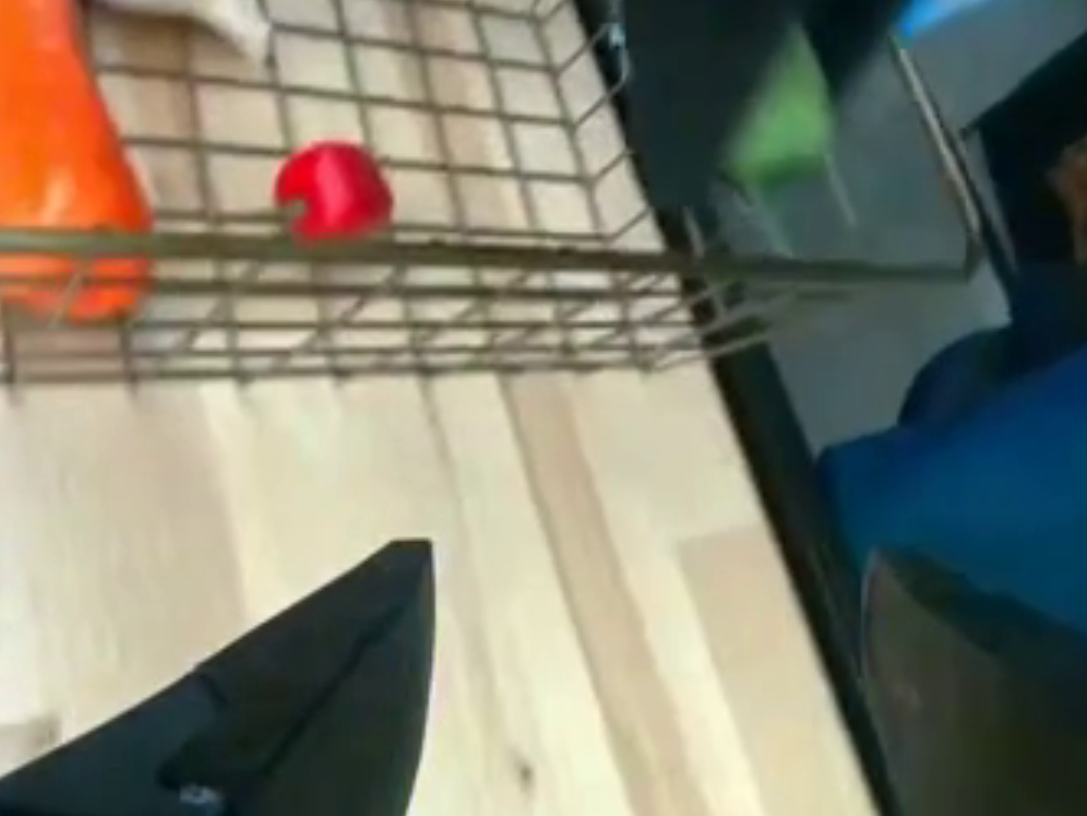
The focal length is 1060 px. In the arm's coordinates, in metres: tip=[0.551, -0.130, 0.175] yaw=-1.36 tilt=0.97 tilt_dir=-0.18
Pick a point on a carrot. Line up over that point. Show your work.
Carrot: at (40, 116)
Where the gripper would land: (231, 807)
Error right in the image ≈ -0.080 m
Error up in the image ≈ 0.153 m
Image right, in the arm's axes = (cos(yaw), sin(yaw)) = (cos(-1.36), sin(-1.36)) = (0.209, -0.978)
Image up, in the arm's axes = (-sin(yaw), cos(yaw)) = (0.978, 0.209)
Move = error right · image right + error up · image up = -0.080 · (0.209, -0.978) + 0.153 · (0.978, 0.209) = (0.133, 0.110) m
New position = tip + move = (0.551, -0.130) + (0.133, 0.110) = (0.684, -0.020) m
Length of the move = √(0.133² + 0.110²) = 0.173 m
Lined up before moving (within 0.02 m)? 0.173 ≥ 0.02, so no
